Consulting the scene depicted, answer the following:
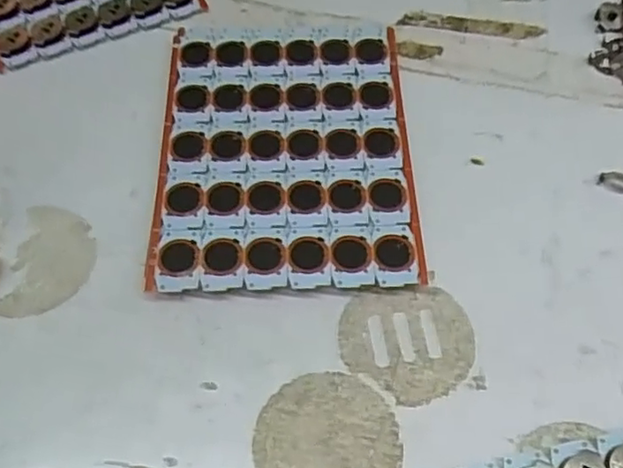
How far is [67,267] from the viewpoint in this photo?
0.274 m

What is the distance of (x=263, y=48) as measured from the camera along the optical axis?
33.5 cm

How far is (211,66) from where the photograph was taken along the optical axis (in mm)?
330

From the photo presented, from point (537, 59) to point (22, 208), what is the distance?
10.76 inches

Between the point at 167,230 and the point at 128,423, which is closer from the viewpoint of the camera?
the point at 128,423

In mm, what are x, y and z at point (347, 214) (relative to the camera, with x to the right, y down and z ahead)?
(16, -9, 283)

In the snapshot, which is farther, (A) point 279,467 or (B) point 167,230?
(B) point 167,230

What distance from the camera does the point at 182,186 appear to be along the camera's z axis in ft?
0.948

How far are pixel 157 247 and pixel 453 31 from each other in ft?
0.672

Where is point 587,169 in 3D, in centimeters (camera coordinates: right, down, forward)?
(13.2, -3.1, 30.4)

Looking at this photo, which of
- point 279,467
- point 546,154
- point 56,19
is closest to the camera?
point 279,467

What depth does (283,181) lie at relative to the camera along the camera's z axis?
292 millimetres

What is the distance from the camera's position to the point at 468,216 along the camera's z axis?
0.955 ft

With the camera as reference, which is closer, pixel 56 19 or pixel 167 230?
pixel 167 230

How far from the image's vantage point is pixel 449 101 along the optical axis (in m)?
0.328

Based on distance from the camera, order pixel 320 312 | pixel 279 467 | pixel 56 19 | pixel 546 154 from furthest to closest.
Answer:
pixel 56 19 → pixel 546 154 → pixel 320 312 → pixel 279 467

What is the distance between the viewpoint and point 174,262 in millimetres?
268

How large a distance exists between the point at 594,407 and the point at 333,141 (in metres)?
0.160

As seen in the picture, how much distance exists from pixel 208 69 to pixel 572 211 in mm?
192

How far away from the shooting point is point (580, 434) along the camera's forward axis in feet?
0.782

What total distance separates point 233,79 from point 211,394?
16.1 cm

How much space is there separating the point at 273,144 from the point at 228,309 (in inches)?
3.34

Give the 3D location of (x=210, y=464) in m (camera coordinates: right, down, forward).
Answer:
(-0.037, 0.086, 0.235)
